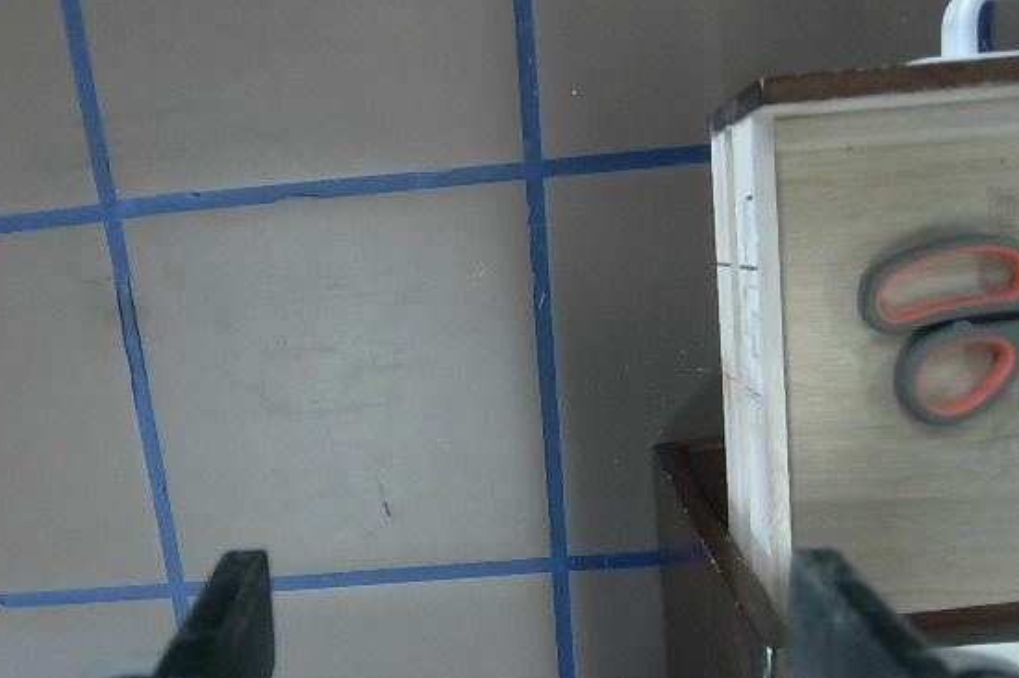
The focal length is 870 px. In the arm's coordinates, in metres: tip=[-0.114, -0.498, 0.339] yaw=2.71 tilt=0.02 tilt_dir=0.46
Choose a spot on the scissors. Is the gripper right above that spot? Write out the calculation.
Scissors: at (964, 293)
Spot straight below the gripper: (510, 282)
Offset right in the picture ≈ 0.191 m
Offset up in the picture ≈ 0.011 m
Picture right, in the arm's axes = (cos(yaw), sin(yaw)) = (cos(2.71), sin(2.71)) = (-0.908, 0.418)
Picture up, in the arm's axes = (-sin(yaw), cos(yaw)) = (-0.418, -0.908)
Move = offset right × picture right + offset up × picture up = 0.191 × (-0.908, 0.418) + 0.011 × (-0.418, -0.908) = (-0.178, 0.070) m
Goal = tip + move = (-0.114, -0.498) + (-0.178, 0.070) = (-0.292, -0.428) m
Length of the move = √((-0.178)² + 0.070²) = 0.191 m
Lined up (within 0.02 m)? 0.191 ≥ 0.02, so no
